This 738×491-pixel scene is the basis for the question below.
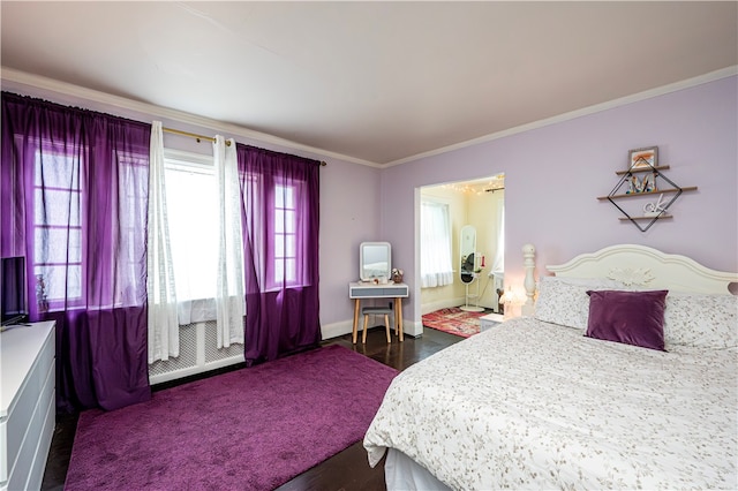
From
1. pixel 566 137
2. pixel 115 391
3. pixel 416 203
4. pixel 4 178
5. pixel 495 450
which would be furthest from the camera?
pixel 416 203

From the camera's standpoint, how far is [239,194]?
10.5 feet

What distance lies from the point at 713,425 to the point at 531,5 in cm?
199

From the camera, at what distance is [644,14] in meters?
1.62

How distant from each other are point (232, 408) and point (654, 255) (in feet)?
11.8

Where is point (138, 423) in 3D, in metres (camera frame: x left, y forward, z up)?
(1.71, 2.24, -1.32)

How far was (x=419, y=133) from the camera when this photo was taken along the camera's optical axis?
11.1ft

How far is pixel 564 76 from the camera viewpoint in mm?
2227

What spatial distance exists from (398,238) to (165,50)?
3.37m

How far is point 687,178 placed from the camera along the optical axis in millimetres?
2307

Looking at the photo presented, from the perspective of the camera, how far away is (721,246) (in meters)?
2.18

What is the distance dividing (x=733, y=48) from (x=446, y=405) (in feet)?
9.36

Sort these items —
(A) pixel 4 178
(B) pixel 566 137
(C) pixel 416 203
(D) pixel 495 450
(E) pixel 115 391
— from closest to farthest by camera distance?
(D) pixel 495 450
(A) pixel 4 178
(E) pixel 115 391
(B) pixel 566 137
(C) pixel 416 203

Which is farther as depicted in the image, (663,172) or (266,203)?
(266,203)

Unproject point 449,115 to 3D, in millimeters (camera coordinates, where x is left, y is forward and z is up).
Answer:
(-781, 2934, 1264)

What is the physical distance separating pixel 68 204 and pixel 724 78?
4.95m

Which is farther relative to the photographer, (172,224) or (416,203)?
(416,203)

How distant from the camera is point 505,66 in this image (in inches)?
82.5

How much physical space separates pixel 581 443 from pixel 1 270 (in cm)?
323

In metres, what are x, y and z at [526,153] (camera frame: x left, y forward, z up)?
(-1.66, 3.18, 0.97)

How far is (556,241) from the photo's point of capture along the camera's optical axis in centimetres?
297

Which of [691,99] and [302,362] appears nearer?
[691,99]

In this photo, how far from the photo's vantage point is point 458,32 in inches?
69.4
